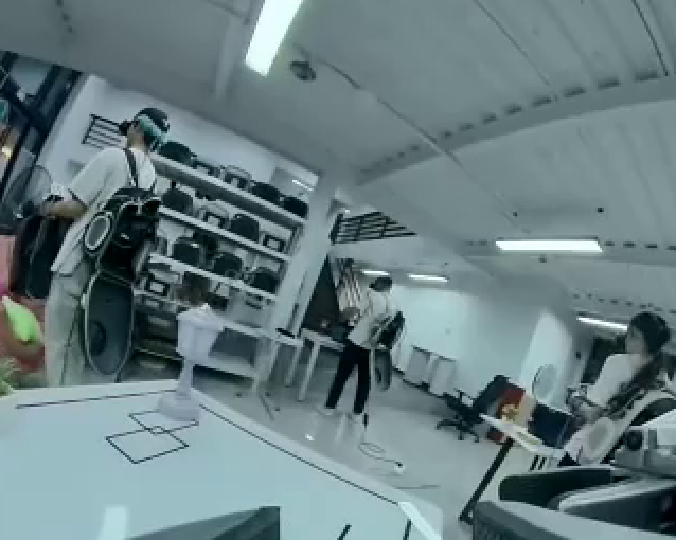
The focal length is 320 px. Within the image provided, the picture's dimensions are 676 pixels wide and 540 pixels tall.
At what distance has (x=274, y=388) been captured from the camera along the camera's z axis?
11.600ft

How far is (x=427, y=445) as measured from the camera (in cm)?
313.7

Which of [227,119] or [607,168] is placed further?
[227,119]

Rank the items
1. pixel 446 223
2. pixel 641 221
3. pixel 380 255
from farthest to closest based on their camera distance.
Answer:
pixel 380 255, pixel 446 223, pixel 641 221

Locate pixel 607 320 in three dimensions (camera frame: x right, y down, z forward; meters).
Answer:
(3.942, 0.555, 3.728)

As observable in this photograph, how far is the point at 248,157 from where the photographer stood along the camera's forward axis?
166.00 inches

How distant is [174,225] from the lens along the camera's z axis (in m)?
3.275

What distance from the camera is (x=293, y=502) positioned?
0.342 m

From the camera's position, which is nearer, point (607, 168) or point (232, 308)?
point (607, 168)

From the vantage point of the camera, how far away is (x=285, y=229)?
3.802 meters

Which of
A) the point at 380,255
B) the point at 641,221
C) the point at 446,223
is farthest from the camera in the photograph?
the point at 380,255

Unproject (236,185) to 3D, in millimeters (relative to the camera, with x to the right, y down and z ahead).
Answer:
(-1056, -900, 3396)

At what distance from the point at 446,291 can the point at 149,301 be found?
4246mm

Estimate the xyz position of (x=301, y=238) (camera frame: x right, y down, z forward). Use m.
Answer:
(-0.415, -0.371, 3.793)

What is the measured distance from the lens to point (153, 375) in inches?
99.53

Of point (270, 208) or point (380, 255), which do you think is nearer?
point (270, 208)

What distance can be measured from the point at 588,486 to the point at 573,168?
2997mm

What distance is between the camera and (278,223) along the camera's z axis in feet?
12.216

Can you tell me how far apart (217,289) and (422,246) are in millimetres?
3100

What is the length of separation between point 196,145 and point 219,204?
3.969ft

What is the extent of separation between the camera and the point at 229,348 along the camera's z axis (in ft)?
12.337

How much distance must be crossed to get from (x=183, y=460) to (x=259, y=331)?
301.2 cm

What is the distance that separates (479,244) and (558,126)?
106.56 inches
